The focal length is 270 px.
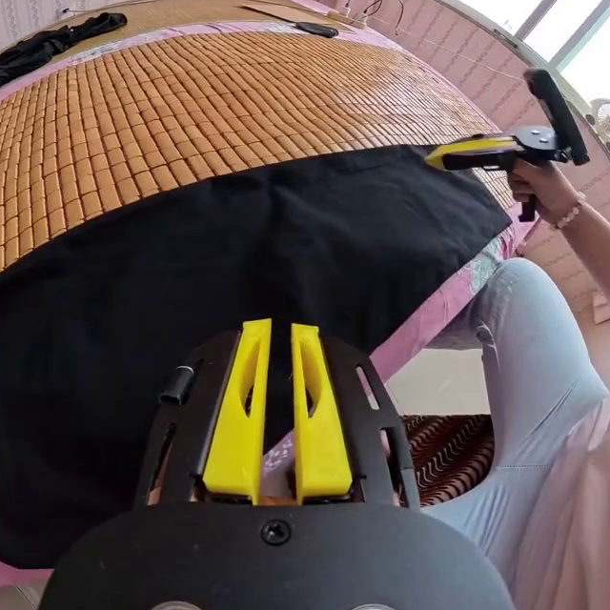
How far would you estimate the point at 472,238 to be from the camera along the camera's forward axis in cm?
46.5

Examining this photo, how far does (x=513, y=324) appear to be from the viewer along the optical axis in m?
0.42

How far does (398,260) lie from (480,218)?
31.8cm

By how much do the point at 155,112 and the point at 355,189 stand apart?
0.39m

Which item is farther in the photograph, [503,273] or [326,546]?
[503,273]

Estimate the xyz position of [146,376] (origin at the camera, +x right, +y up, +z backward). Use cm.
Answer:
(-15.1, -6.7, -22.1)

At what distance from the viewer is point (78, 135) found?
0.989 feet

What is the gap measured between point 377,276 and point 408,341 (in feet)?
0.35

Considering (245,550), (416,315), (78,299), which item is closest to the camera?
(245,550)

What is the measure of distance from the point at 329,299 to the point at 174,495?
26.9 centimetres

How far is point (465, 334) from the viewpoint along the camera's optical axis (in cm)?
58.4

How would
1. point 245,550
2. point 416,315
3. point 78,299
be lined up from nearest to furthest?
point 245,550 < point 78,299 < point 416,315

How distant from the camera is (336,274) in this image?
0.32m

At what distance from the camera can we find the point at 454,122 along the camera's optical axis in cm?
72.2

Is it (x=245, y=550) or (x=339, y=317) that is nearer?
(x=245, y=550)

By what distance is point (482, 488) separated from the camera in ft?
0.81

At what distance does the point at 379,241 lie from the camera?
370mm

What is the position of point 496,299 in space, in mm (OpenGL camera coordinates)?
(403, 16, -486)

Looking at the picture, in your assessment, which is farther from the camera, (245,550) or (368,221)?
(368,221)

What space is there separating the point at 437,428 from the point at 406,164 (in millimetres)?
569

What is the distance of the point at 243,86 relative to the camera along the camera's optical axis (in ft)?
1.51

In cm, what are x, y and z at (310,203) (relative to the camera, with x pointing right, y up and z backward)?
(0.8, 13.8, -35.2)

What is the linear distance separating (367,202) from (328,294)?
0.18 meters
